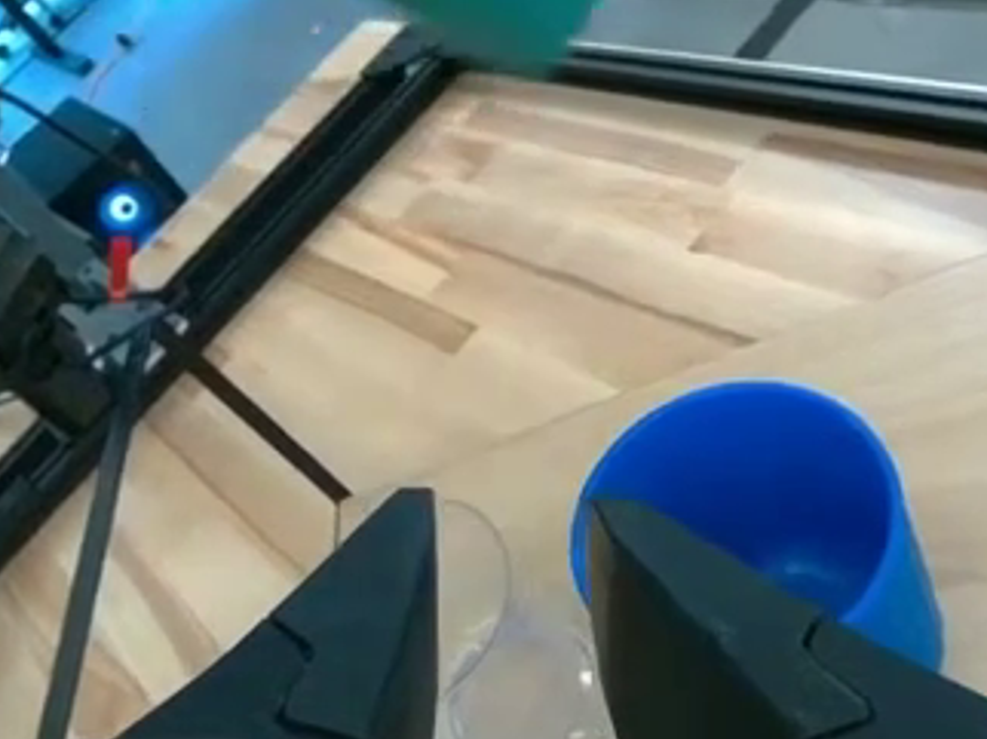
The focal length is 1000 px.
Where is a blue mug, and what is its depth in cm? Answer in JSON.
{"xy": [752, 519], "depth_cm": 30.8}
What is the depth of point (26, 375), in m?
0.63
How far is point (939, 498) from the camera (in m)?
0.33
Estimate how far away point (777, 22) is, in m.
2.01
